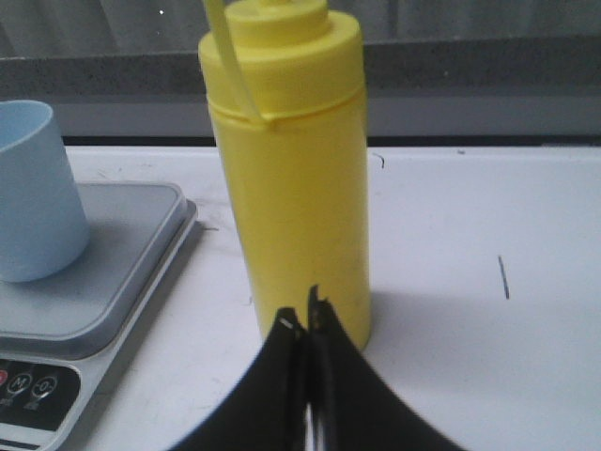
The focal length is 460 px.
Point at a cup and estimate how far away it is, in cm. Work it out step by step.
Pixel: (44, 229)
Endpoints: (44, 103), (44, 276)
Apparent span = 276 - 103 = 173 px
Real span ≈ 9.6 cm
Distance from the camera = focal length × real span / apparent span = 460 × 9.6 / 173 = 25.5 cm
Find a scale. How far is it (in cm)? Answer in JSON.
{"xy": [68, 321], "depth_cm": 24.3}
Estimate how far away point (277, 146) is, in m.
0.15
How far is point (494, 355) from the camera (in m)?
0.24
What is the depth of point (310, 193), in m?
0.17
